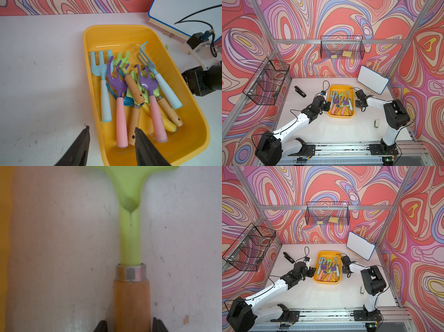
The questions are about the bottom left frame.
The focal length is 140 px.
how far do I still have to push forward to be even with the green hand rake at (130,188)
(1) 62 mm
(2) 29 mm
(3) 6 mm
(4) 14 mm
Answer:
2
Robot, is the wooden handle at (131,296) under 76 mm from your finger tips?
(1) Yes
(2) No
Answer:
1
